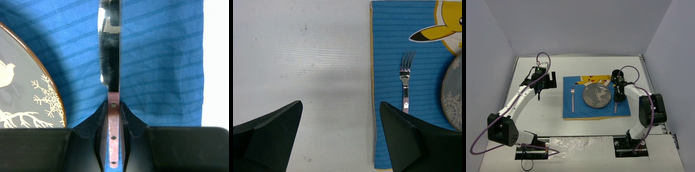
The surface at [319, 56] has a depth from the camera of 277 mm.
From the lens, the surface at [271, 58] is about 267 mm away.
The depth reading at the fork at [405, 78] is 298 mm.
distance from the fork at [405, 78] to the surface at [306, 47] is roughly 214 mm
